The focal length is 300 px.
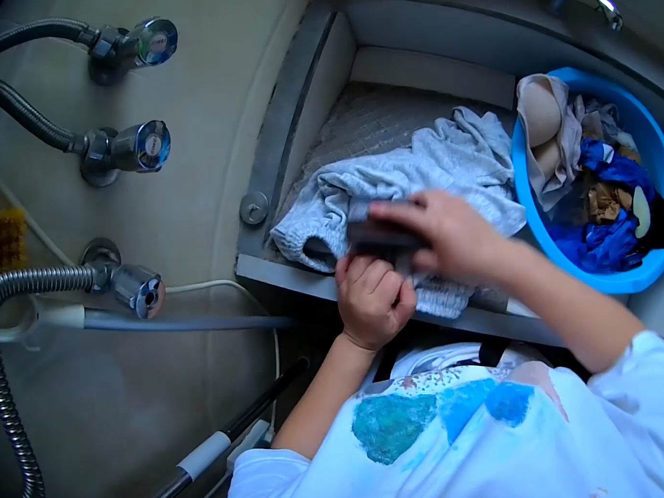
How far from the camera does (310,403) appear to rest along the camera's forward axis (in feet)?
1.080

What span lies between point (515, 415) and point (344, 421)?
146 mm

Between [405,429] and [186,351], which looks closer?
[405,429]

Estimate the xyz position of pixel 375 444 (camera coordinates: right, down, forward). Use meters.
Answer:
(0.030, 0.157, 0.201)

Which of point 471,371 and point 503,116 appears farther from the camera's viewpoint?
point 503,116

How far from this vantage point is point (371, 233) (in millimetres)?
323

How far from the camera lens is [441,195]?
1.016ft

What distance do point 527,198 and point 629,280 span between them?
0.247 meters

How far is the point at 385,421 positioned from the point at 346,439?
3.7cm

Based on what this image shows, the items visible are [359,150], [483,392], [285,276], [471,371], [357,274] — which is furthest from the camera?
[359,150]

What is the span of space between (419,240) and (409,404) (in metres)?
0.167

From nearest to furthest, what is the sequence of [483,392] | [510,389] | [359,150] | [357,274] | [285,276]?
1. [510,389]
2. [483,392]
3. [357,274]
4. [285,276]
5. [359,150]

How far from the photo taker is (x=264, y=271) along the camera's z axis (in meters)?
0.410

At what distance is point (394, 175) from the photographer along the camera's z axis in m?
0.352

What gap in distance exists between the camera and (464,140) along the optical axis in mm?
411

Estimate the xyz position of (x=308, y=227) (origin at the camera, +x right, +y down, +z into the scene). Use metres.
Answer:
(-0.028, -0.026, 0.355)

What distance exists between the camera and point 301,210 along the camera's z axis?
1.379ft

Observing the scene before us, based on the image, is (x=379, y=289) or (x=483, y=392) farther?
(x=379, y=289)

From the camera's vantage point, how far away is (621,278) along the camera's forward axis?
0.995 feet

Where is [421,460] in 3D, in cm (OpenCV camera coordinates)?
(6.0, 15.8, 17.4)

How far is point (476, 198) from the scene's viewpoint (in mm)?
343

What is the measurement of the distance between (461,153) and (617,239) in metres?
0.306

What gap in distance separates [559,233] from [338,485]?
44.3cm
